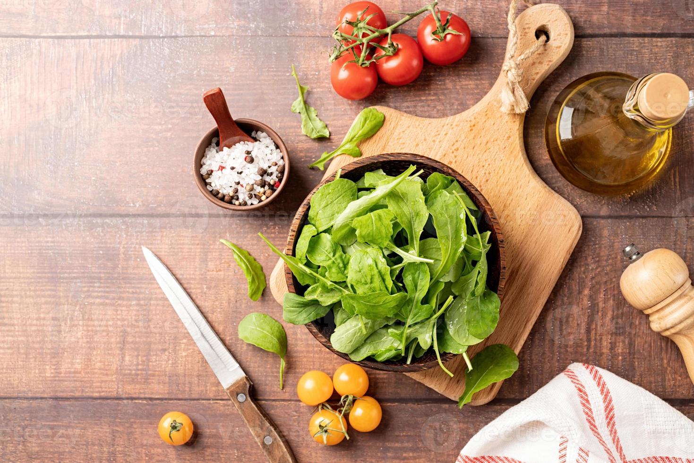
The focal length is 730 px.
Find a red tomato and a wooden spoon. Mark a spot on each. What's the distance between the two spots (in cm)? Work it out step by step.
Red tomato: pixel (449, 40), depth ≈ 69.4 cm
Wooden spoon: pixel (224, 119), depth ≈ 67.9 cm
Difference across the image ≈ 22.5 cm
Depth difference = 69.4 − 67.9 = 1.5 cm
Distance = √(difference across the image² + depth difference²) = √(22.5² + 1.5²) = 22.5 cm
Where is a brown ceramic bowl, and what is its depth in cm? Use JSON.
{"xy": [395, 169], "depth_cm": 64.2}
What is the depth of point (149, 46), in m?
0.749
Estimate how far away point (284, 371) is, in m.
0.731
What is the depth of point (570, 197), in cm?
72.1
